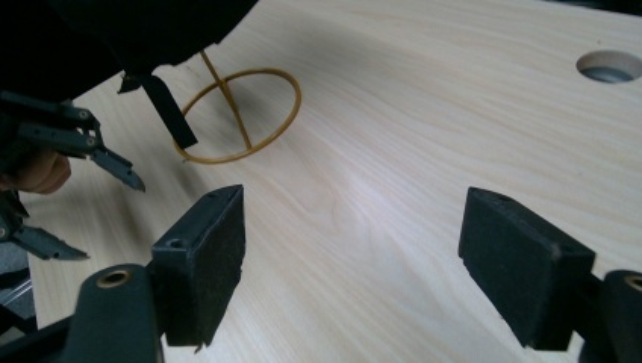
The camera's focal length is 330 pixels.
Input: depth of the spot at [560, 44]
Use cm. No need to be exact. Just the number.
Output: 33
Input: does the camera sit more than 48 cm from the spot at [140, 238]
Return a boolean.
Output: False
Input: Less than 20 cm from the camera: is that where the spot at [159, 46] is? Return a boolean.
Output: False
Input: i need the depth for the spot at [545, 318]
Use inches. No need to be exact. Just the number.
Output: 3
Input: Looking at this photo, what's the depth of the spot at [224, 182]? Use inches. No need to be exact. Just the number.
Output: 13
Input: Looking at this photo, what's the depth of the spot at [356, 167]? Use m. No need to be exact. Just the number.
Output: 0.30
